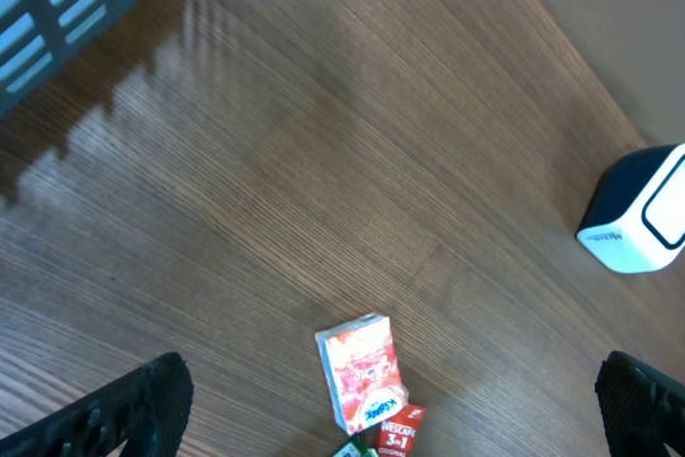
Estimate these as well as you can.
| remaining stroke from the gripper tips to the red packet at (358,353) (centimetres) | 15.3 |
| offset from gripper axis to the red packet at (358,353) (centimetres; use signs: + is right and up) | [-2.8, -13.5] |
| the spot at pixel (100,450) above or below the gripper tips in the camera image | below |
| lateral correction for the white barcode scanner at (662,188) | right |
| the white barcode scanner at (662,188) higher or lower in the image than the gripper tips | higher |
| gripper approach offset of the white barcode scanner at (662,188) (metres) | 0.300 |
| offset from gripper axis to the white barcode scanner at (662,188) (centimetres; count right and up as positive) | [25.4, -6.5] |
